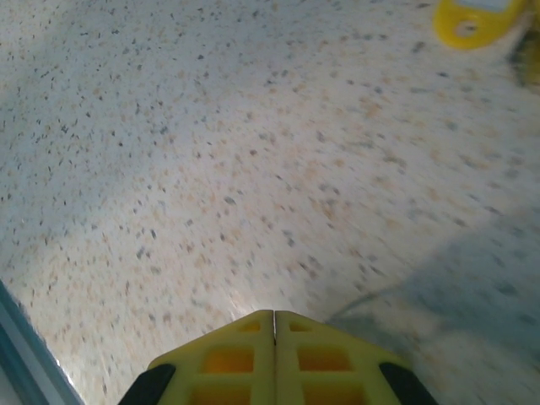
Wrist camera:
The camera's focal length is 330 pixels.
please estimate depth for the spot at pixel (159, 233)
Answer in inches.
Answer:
About 5.3 in from the camera.
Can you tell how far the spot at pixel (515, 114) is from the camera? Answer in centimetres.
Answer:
I'd say 9.2 cm.
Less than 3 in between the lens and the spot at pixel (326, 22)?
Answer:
no
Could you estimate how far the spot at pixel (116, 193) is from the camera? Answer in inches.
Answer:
About 5.9 in from the camera.
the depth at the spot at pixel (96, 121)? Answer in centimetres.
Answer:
That's 16.2 cm.
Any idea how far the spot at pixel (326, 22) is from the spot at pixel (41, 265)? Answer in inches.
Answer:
Roughly 6.8 in.
